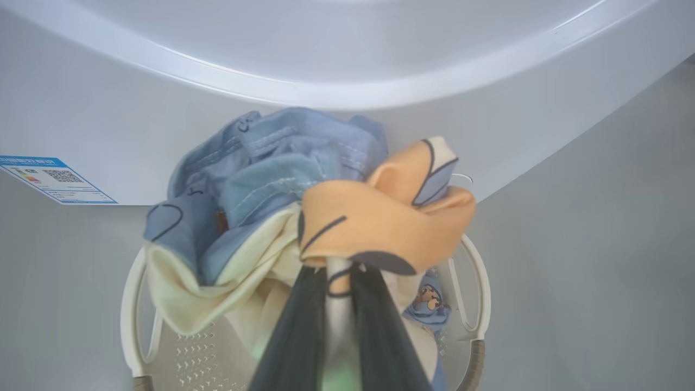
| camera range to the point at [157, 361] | 193 mm. |
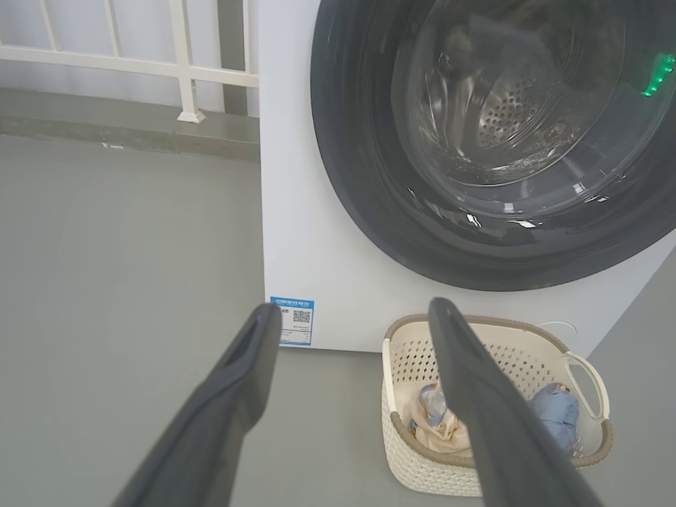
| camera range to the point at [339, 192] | 417 mm. |
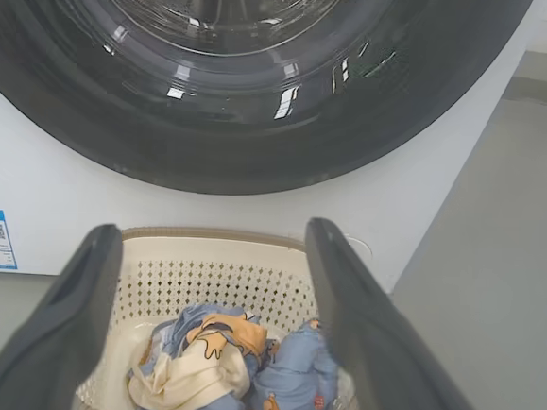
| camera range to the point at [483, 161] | 1022 mm. |
